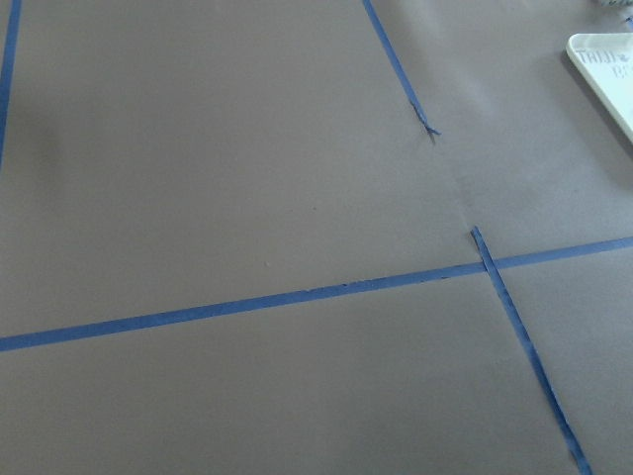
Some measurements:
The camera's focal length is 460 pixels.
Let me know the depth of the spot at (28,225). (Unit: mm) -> 359 mm
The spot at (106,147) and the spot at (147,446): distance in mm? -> 255 mm
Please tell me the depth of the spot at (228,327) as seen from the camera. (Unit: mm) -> 344 mm
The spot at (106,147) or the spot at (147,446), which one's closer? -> The spot at (147,446)
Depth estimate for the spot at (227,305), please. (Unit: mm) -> 352 mm
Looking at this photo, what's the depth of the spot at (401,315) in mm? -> 371 mm
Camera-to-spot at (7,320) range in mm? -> 321 mm
